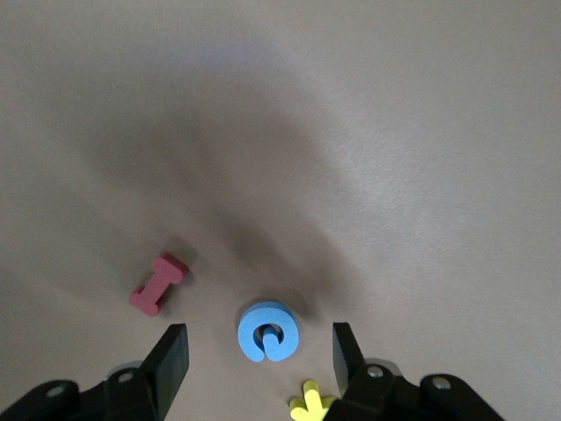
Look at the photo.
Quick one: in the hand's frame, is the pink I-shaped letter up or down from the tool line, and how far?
Up by 0.030 meters.
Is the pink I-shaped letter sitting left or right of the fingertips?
Left.
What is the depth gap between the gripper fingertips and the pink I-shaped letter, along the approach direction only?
0.007 meters.
